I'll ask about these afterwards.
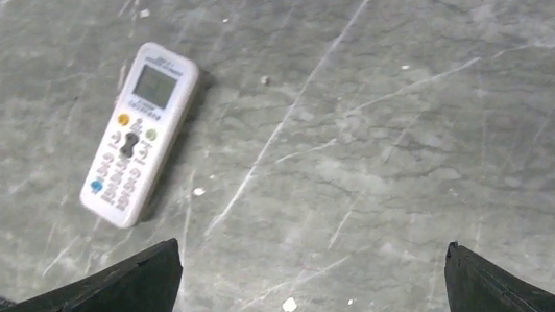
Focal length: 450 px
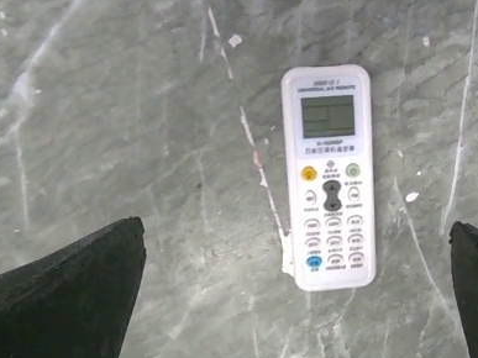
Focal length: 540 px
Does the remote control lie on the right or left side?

right

